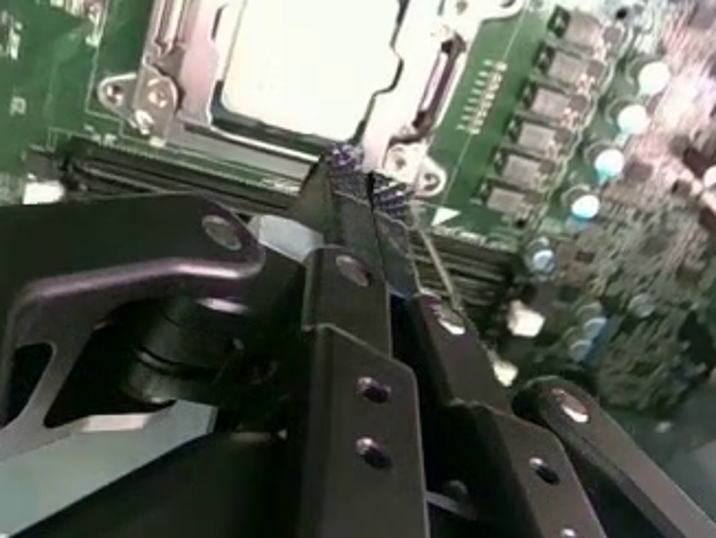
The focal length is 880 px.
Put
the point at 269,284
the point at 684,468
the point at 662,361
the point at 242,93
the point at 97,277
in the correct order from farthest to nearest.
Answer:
the point at 662,361
the point at 684,468
the point at 242,93
the point at 269,284
the point at 97,277

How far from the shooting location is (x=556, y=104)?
244 millimetres

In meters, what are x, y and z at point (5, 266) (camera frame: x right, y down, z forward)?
(-0.035, 0.000, 0.084)

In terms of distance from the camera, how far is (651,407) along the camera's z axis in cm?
31.1

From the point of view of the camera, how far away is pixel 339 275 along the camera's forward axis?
118 mm

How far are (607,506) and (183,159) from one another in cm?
17.4

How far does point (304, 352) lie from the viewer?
97mm

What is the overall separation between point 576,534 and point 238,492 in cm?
3.3

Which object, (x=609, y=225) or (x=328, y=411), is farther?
(x=609, y=225)

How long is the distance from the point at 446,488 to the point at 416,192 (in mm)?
168

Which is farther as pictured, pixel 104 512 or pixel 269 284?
pixel 269 284

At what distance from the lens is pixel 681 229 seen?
0.906 feet

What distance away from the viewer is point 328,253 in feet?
0.399

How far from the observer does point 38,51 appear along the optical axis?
23.1 cm

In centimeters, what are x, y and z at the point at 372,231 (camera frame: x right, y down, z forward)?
(0.2, -0.6, 14.3)

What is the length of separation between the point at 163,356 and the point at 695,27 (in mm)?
194

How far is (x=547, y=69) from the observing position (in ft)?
0.784

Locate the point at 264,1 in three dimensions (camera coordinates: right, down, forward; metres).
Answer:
(-0.024, -0.068, 0.221)

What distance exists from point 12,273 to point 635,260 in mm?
230

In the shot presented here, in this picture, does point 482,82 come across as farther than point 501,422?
Yes

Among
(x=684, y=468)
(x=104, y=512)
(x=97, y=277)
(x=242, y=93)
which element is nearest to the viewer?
(x=104, y=512)

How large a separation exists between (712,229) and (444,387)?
18.8 centimetres

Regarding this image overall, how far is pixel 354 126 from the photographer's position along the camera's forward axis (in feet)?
0.790
